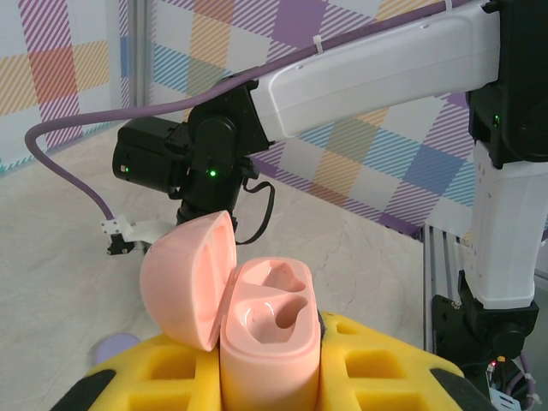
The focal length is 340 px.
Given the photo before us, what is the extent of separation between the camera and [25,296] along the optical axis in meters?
0.400

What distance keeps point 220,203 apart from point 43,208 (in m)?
0.345

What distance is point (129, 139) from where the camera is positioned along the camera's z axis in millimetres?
322

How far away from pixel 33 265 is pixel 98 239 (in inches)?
3.37

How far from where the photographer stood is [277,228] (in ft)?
2.002

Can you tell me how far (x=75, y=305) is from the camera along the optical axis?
1.337 feet

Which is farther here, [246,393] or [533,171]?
[533,171]

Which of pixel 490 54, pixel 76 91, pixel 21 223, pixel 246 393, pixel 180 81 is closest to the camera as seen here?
pixel 246 393

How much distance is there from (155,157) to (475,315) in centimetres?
40.3

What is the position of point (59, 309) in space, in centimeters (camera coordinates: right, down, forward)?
(-25.1, 12.3, 39.8)

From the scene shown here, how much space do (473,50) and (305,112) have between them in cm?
12.5

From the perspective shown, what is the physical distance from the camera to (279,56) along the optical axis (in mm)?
674

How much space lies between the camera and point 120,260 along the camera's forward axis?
473 mm

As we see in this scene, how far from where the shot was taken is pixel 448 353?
45.6 cm

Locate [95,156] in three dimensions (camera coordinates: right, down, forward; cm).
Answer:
(-33.6, -9.8, 64.7)

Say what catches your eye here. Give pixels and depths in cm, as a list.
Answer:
- pink case [258, 318]: 7.5 cm

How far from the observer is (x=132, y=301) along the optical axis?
42.9 cm

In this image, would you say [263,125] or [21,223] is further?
[21,223]
